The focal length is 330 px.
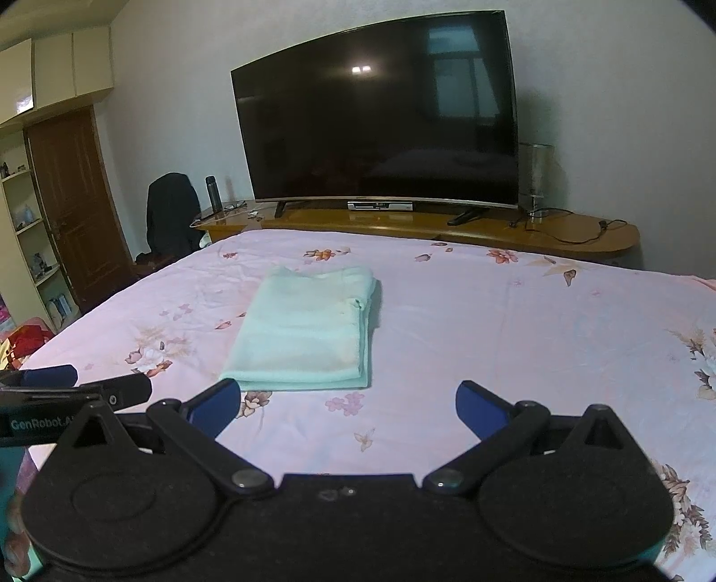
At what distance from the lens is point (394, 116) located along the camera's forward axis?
1.02 metres

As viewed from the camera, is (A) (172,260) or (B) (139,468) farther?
(A) (172,260)

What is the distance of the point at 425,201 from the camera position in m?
1.14

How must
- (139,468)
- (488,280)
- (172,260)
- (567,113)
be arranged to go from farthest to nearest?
(172,260) > (567,113) > (488,280) > (139,468)

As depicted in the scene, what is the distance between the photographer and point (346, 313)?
46.1cm

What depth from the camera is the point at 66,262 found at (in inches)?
89.68

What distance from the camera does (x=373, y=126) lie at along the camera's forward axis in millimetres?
1073

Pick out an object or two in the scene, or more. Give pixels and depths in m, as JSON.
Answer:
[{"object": "brown door", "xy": [75, 201], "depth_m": 2.265}]

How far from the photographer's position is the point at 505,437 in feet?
0.23

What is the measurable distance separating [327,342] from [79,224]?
129.43 inches

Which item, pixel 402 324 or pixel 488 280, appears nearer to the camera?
pixel 402 324

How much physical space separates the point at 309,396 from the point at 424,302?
23.7cm

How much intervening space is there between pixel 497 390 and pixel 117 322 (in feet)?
2.26

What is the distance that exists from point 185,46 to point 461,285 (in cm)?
229.3

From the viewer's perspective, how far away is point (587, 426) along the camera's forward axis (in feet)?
0.22

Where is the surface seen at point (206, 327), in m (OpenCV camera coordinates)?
(-0.239, 0.037, 0.528)

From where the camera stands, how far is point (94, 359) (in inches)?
18.55

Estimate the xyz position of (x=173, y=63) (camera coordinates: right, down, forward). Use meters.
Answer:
(-1.196, -1.651, 1.603)
